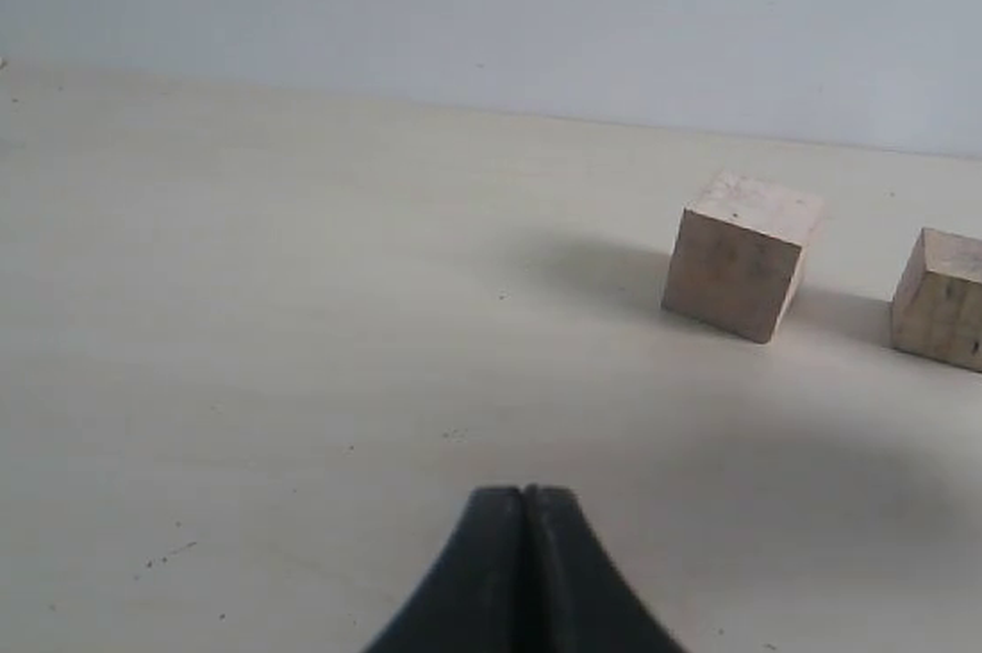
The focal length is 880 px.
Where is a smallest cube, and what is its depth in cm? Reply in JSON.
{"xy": [959, 304], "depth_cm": 41.8}
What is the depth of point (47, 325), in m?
0.416
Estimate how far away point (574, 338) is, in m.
0.437
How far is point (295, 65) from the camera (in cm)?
67.0
